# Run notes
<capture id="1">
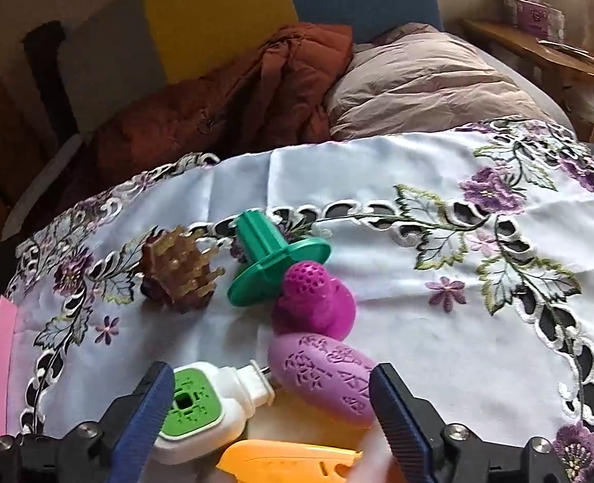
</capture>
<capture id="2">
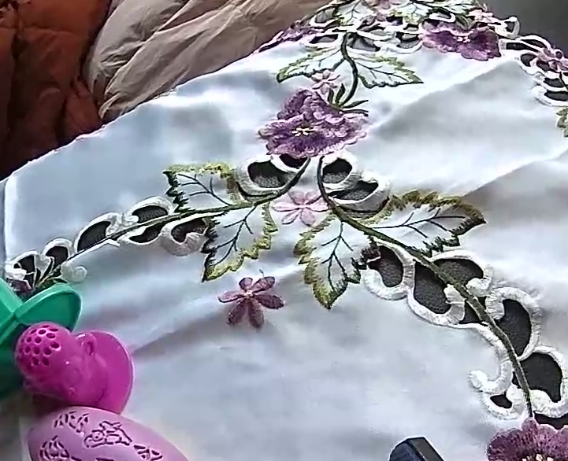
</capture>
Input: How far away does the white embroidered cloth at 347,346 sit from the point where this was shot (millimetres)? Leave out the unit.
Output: 200
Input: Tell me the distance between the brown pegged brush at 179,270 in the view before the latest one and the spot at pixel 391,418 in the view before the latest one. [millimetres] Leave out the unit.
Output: 165
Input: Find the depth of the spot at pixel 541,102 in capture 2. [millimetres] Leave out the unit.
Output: 274
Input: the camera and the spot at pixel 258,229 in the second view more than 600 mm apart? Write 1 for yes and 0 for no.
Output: 0
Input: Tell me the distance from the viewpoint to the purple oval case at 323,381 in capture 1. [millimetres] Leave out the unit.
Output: 152
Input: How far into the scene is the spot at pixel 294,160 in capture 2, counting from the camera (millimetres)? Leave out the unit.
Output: 276
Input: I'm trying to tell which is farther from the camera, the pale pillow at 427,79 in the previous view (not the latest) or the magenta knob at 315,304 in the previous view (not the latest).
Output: pale pillow
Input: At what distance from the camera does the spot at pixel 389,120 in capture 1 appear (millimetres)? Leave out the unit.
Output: 422
